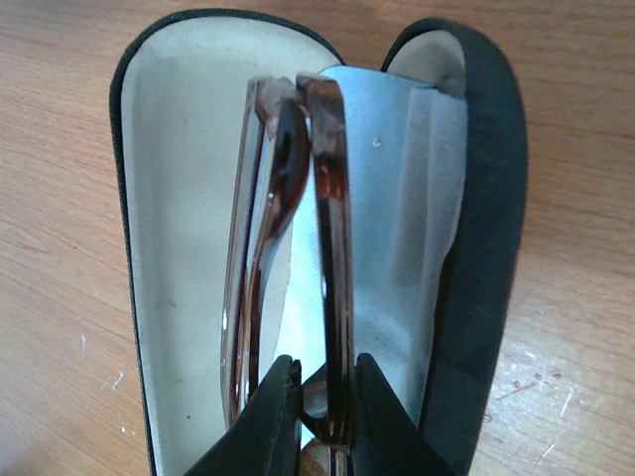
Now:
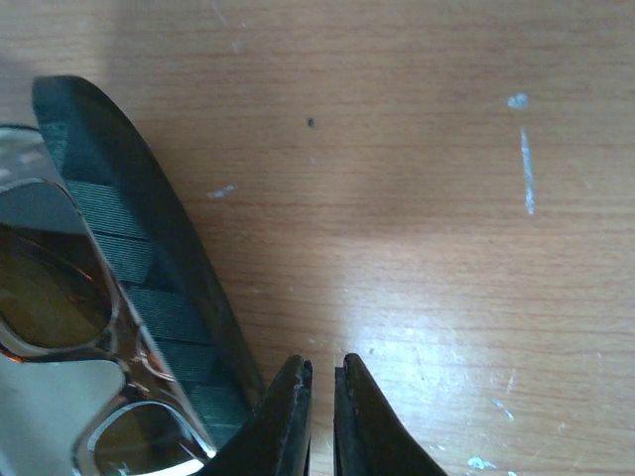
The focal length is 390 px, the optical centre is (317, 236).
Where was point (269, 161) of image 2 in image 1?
[580, 148]
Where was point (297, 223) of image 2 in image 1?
[586, 237]
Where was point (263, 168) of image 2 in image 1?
[566, 156]
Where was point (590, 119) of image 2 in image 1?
out of view
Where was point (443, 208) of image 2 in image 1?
out of view
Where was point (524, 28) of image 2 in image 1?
out of view
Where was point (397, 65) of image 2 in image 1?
out of view
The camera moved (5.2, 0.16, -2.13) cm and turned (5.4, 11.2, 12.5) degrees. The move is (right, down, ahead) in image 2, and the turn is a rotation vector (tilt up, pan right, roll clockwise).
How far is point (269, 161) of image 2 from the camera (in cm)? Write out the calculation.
In image 1: (580, 148)
Lens distortion: small
Without the rotation = (580, 148) rotated by (-5.4, -11.2, -12.5) degrees = (460, 152)
Shift in x = 460 − 269 = 191 px
Pixels from centre = 460 − 317 = 143 px
Depth = (focal length × move right − pixels from centre × move ahead) ÷ shift = (390 × 5.2 − 143 × (-2.13)) ÷ 191 = (2028 − (-304.59)) ÷ 191 = 2332.59 ÷ 191 = 12.2 cm
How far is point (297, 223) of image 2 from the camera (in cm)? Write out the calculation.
In image 1: (586, 237)
Lens distortion: small
Without the rotation = (586, 237) rotated by (-5.4, -11.2, -12.5) degrees = (484, 227)
Shift in x = 484 − 297 = 187 px
Pixels from centre = 484 − 317 = 167 px
Depth = (focal length × move right − pixels from centre × move ahead) ÷ shift = (390 × 5.2 − 167 × (-2.13)) ÷ 187 = (2028 − (-355.71)) ÷ 187 = 2383.71 ÷ 187 = 12.7 cm
